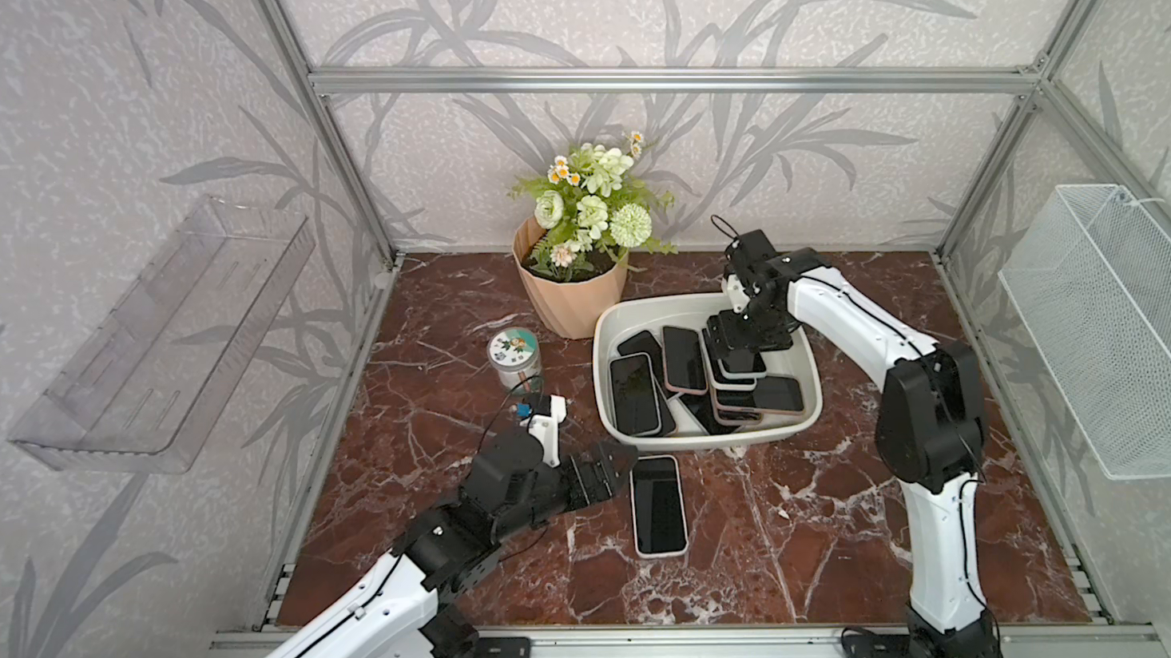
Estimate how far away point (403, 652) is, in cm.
61.5
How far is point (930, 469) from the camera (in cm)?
56.7
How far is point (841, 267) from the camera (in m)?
1.208
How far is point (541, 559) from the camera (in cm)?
84.1
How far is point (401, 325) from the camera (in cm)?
111.2
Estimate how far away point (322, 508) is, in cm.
89.0
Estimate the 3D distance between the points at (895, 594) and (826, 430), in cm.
25.1
